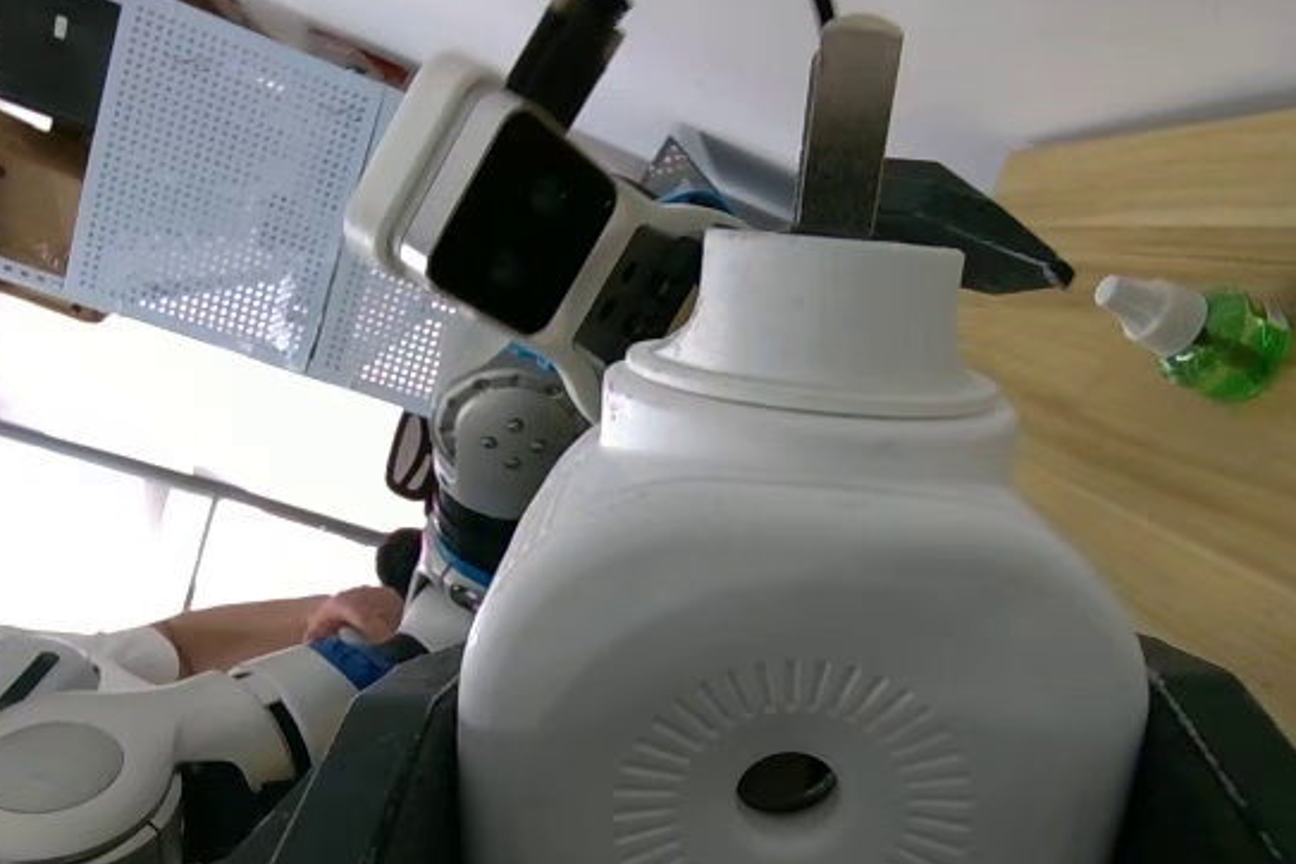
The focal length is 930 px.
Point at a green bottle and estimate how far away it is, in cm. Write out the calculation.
Location: (1223, 344)
Endpoints: (1101, 283), (1276, 371)
Apparent size = √((1276 - 1101)² + (371 - 283)²) = 196 px
Physical size ≈ 8.1 cm
Depth = focal length · physical size / apparent size = 930 · 8.1 / 196 = 38.4 cm
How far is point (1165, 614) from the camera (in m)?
0.401
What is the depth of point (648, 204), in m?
0.214
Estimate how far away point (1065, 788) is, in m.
0.074
